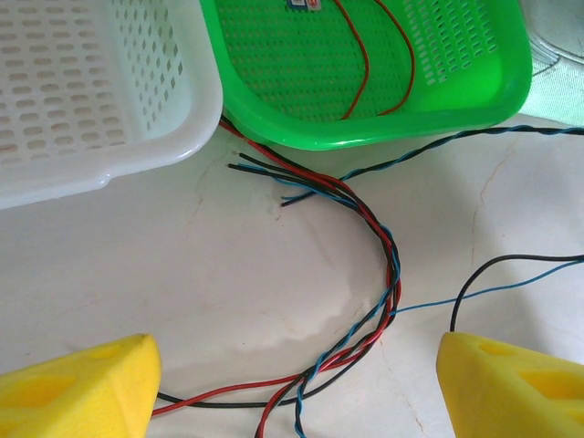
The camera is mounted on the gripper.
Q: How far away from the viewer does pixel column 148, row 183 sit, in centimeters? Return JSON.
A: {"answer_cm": 25.8}
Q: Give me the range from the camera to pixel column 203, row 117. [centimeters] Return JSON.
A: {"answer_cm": 17.2}
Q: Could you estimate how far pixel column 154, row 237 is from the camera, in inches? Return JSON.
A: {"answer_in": 10.0}
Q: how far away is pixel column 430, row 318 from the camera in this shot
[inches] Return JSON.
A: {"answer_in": 12.8}
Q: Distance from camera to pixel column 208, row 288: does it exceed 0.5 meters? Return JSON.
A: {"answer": false}
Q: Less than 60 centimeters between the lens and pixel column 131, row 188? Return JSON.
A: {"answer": true}
